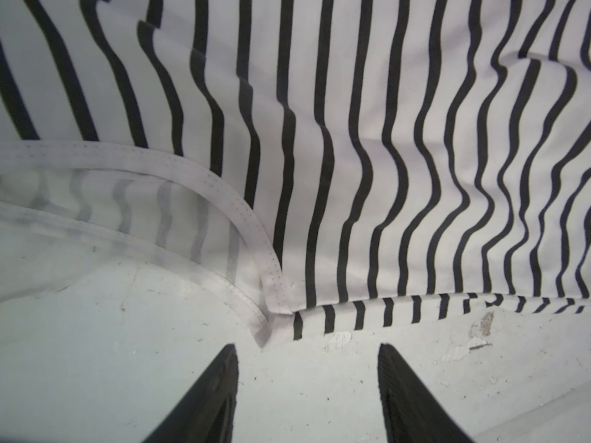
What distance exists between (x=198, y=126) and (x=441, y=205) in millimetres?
138

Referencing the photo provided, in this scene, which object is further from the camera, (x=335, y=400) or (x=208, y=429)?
(x=335, y=400)

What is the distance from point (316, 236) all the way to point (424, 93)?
91 millimetres

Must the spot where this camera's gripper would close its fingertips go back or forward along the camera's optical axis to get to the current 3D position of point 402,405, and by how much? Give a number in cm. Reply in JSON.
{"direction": "back", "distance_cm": 2.3}

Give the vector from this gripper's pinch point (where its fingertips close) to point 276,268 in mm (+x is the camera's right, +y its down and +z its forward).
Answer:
(-16, -25, 48)

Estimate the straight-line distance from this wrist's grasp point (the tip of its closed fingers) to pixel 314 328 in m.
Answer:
0.060

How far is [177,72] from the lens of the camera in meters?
0.116

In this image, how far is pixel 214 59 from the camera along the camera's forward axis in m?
0.116

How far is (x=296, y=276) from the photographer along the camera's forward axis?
14.4 centimetres

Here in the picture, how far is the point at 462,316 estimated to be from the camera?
0.162m

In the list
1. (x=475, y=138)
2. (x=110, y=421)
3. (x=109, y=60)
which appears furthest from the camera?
(x=110, y=421)

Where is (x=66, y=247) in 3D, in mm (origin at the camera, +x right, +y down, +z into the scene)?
(-112, 12, 130)

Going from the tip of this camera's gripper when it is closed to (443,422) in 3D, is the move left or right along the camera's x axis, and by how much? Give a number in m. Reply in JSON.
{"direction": "right", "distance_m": 0.031}

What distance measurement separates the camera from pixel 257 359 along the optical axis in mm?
155

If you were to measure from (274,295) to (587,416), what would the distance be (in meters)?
0.287

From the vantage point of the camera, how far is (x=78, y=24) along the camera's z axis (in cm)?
10.9

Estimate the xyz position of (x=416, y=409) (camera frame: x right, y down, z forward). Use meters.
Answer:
(0.032, 0.046, 0.063)

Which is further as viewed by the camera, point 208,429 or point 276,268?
point 276,268

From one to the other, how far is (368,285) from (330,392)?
0.245ft

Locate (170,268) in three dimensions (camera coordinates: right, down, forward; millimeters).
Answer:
(-65, 23, 137)

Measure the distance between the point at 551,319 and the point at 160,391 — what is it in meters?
0.267

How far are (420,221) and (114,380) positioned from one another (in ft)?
0.643

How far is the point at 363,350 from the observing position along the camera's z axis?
160 mm

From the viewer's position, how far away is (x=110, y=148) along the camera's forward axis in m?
0.121

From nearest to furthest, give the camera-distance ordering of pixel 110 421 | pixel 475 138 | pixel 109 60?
pixel 109 60 → pixel 475 138 → pixel 110 421

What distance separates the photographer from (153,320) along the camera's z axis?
0.469 feet

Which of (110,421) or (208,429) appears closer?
(208,429)
